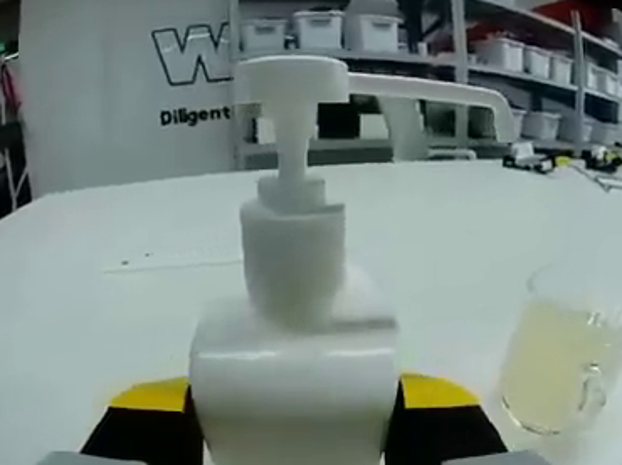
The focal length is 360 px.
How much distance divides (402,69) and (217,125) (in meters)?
1.378

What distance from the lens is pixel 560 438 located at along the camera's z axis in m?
0.157

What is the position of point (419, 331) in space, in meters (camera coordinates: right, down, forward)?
(0.095, 0.086, 0.291)

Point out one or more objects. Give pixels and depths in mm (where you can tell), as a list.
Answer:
- clear glass cup (558, 361)
- white pump bottle (295, 400): 80 mm
- white table (0, 341): 245 mm

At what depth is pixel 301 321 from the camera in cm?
8.9

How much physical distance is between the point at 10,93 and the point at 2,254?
2280 millimetres

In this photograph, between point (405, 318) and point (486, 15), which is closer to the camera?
point (405, 318)

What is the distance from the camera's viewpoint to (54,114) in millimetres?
2012

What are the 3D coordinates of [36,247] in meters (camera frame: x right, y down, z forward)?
(-0.489, 0.030, 0.495)

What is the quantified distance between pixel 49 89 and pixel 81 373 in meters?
2.699

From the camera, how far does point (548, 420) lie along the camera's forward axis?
0.166 metres

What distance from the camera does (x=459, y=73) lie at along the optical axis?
6.811ft

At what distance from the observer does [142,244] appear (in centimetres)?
50.7

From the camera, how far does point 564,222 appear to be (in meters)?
0.545

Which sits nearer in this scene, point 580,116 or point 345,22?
point 345,22

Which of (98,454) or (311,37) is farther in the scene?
(311,37)

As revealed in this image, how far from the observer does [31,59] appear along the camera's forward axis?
181.2 centimetres

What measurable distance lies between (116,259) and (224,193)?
0.371 meters
